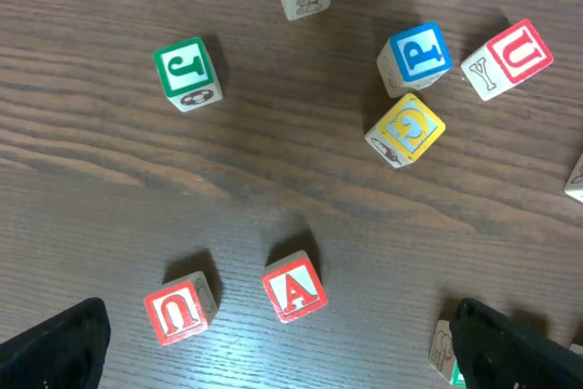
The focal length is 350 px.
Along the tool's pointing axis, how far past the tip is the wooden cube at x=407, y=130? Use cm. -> 12.6
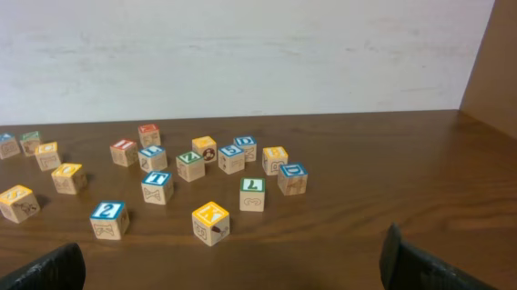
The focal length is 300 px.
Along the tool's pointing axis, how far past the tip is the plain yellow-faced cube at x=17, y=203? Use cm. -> 21.8
